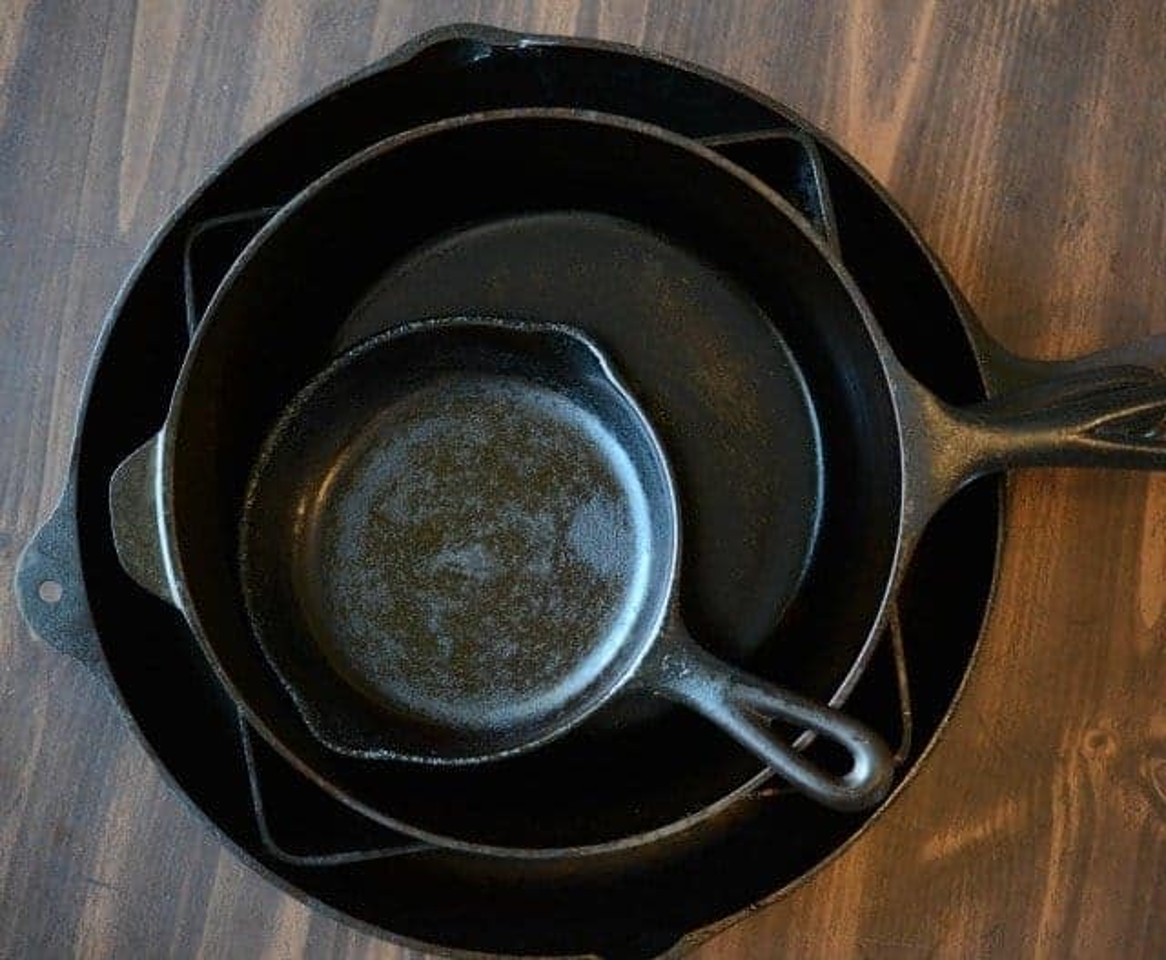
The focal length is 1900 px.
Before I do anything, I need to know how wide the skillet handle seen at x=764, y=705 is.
0.024 meters
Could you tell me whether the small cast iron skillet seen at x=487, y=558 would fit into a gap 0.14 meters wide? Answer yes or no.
no
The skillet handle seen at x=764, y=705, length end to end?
0.094 meters
